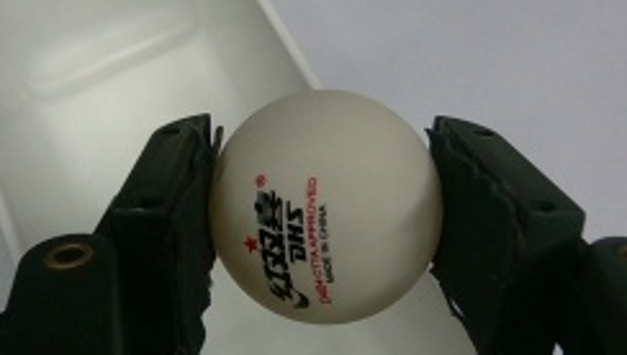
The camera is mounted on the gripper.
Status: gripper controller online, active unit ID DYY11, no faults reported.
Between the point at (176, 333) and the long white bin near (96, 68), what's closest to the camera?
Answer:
Looks like the point at (176, 333).
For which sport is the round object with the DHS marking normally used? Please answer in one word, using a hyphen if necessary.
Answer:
Table-tennis
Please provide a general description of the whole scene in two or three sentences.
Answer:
Two dark gripper fingers are positioned on either side of a white ball that bears black and red printing. Behind them, a pale, translucent-looking container with a raised rim occupies the left side of the view. The remainder of the background is a plain, pale grey surface.
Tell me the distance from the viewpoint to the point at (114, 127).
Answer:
25.4 centimeters, roughly.
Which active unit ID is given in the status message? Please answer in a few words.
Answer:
Unit ID DYY11
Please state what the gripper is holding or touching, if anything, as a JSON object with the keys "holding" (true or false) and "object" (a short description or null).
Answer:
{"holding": true, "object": "white ball with black and red printing"}
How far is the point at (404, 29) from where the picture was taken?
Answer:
That's 28.3 centimeters.
